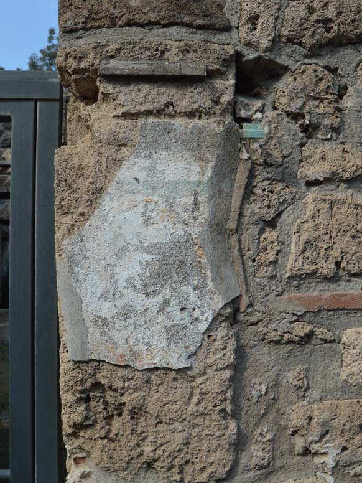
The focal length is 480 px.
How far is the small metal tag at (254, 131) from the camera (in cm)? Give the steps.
Edge pixels: (242, 131), (266, 131)
Real size ≈ 6.1 cm
Size in pixels = 266 - 242 = 24 px
Distance = focal length * real size / size in pixels = 480 * 6.1 / 24 = 122.0 cm
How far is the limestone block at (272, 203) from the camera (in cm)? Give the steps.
Edge pixels: (249, 199), (295, 199)
Real size ≈ 12.3 cm
Size in pixels = 295 - 249 = 46 px
Distance = focal length * real size / size in pixels = 480 * 12.3 / 46 = 128.3 cm
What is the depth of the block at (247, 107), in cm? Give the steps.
Edge pixels: (234, 107), (263, 107)
Real size ≈ 7.9 cm
Size in pixels = 263 - 234 = 29 px
Distance = focal length * real size / size in pixels = 480 * 7.9 / 29 = 130.8 cm
